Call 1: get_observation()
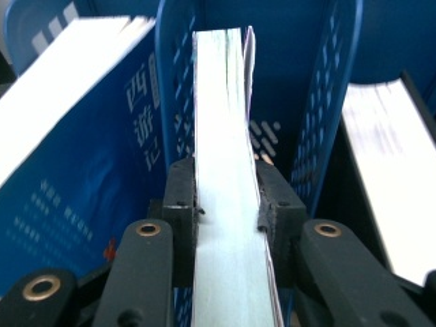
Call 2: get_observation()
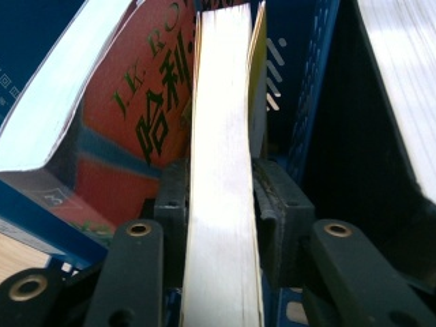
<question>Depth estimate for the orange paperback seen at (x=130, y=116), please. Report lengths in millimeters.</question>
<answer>It's 90 mm away.</answer>
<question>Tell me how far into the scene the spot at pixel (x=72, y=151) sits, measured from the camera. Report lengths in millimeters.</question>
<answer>The camera is 66 mm from the spot at pixel (x=72, y=151).</answer>
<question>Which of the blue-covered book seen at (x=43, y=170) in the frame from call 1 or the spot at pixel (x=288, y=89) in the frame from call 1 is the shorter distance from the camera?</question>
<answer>The blue-covered book seen at (x=43, y=170) in the frame from call 1.</answer>
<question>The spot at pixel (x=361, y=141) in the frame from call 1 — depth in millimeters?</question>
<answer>About 158 mm from the camera.</answer>
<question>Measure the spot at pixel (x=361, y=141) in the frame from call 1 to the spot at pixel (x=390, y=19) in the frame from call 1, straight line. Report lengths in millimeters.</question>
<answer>Estimated: 88 mm.</answer>
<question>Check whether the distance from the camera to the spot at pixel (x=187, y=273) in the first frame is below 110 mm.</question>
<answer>yes</answer>
